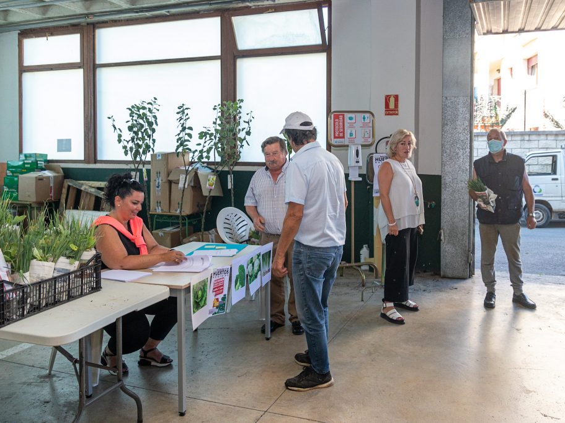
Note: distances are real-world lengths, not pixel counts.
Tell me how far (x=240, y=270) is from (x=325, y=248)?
0.69m

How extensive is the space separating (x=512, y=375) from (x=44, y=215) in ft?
9.09

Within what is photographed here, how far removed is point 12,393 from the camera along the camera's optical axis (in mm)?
2998

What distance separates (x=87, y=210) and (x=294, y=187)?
509 centimetres

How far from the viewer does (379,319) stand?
4.33 m

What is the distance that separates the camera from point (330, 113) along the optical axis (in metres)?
5.86

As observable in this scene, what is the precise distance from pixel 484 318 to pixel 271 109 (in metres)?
3.66

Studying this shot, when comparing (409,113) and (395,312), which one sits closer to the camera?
(395,312)

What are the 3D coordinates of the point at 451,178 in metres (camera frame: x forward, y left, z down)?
(5.62, -1.79, -0.35)

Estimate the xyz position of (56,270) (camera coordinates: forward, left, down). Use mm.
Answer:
(2284, 963, 251)

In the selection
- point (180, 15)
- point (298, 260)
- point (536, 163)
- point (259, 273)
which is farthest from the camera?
point (536, 163)

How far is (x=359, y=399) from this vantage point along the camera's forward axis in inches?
114

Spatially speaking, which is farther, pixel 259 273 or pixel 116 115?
pixel 116 115

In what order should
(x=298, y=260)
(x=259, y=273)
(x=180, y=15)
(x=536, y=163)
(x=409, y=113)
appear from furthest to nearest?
1. (x=536, y=163)
2. (x=180, y=15)
3. (x=409, y=113)
4. (x=259, y=273)
5. (x=298, y=260)

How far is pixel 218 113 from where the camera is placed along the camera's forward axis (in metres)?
6.84

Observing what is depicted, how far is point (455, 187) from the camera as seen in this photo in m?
5.61

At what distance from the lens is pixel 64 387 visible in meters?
3.08

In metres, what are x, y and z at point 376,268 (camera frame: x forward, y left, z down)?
(5.49, -0.97, 0.59)

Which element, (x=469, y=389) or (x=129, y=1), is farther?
(x=129, y=1)

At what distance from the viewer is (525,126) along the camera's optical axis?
15.5 metres

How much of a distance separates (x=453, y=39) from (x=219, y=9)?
292cm

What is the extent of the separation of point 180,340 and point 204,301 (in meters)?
0.27

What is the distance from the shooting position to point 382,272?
212 inches
